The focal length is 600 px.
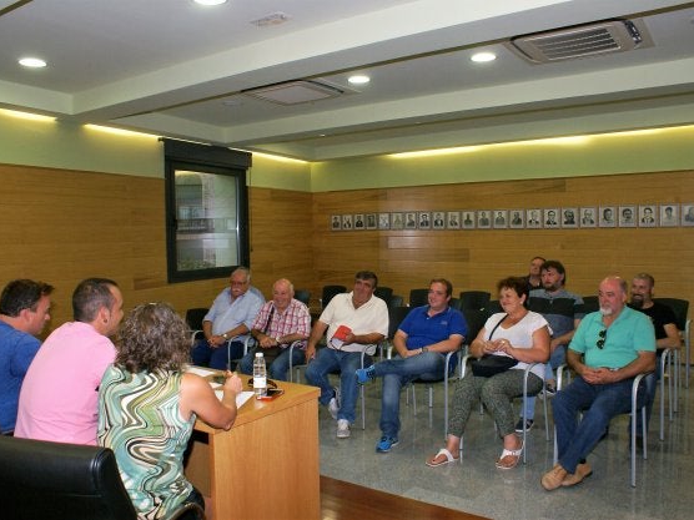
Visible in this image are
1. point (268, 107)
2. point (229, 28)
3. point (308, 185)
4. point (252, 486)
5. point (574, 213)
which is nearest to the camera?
point (252, 486)

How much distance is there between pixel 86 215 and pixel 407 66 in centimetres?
348

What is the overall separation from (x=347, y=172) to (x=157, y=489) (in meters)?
7.13

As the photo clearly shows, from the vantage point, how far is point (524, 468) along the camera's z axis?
152 inches

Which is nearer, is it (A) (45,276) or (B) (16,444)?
(B) (16,444)

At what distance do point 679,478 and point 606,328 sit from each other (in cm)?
97

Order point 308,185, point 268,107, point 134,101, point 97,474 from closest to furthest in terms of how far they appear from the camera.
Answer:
point 97,474 → point 134,101 → point 268,107 → point 308,185

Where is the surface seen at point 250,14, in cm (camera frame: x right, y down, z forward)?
(-58, -146, 355)

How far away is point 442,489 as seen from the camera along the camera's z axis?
356cm

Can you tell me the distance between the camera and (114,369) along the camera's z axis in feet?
6.99

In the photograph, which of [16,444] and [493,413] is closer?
[16,444]

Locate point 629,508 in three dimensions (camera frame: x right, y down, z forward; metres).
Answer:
(1.54, 1.36, 3.26)

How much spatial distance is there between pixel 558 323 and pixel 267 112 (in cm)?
357

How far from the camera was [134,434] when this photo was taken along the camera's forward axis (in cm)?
205

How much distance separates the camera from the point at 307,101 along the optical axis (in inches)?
220

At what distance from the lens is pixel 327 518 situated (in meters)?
3.20

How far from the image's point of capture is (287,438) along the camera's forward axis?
2798 mm

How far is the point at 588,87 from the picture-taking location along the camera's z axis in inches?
194

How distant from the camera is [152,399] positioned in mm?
2060

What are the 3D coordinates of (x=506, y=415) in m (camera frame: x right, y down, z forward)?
(1.04, 1.02, 3.89)

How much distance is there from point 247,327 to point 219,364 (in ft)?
1.35

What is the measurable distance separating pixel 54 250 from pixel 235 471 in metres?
3.97
